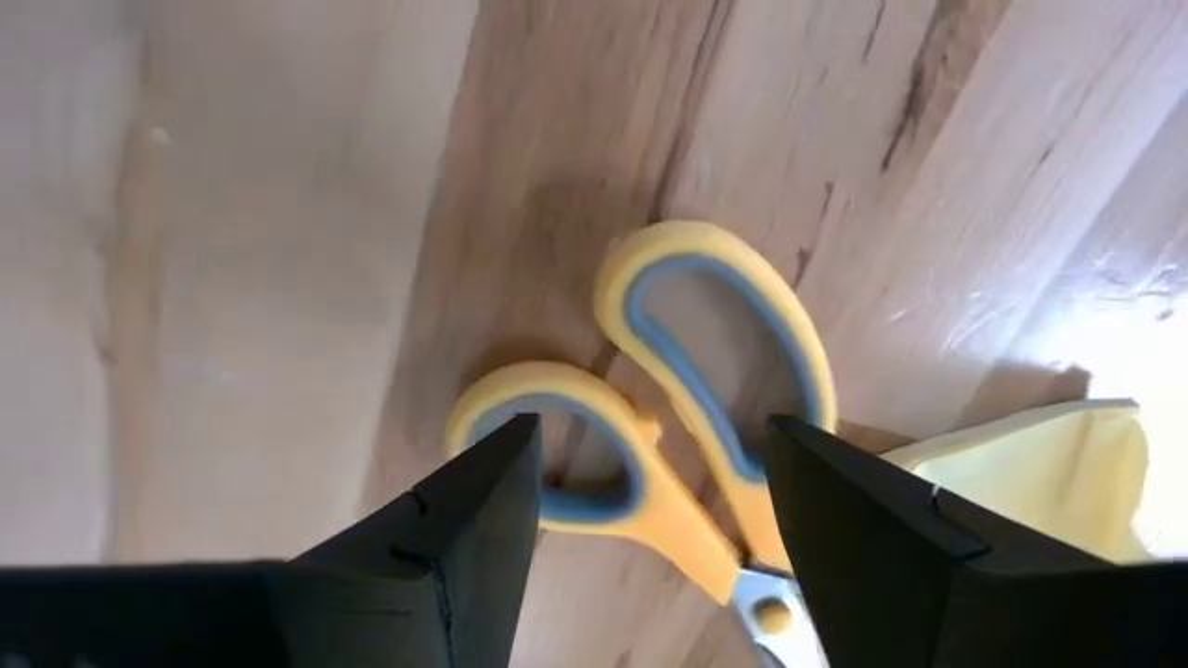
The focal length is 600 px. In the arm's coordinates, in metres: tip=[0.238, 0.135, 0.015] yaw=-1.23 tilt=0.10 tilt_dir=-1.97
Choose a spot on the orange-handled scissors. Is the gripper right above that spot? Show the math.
Orange-handled scissors: at (710, 403)
Spot straight below the gripper: (649, 385)
Offset right in the image: about 0.014 m
Offset up in the image: about -0.005 m
Image right, in the arm's axes = (cos(yaw), sin(yaw)) = (cos(-1.23), sin(-1.23)) = (0.334, -0.942)
Image up, in the arm's axes = (-sin(yaw), cos(yaw)) = (0.942, 0.334)
Move = offset right * image right + offset up * image up = 0.014 * (0.334, -0.942) + (-0.005) * (0.942, 0.334) = (0.000, -0.015) m
New position = tip + move = (0.238, 0.135) + (0.000, -0.015) = (0.238, 0.120) m
Distance to move = sqrt(0.000^2 + (-0.015)^2) = 0.015 m
Lined up (within 0.02 m)? 0.015 < 0.02, so yes
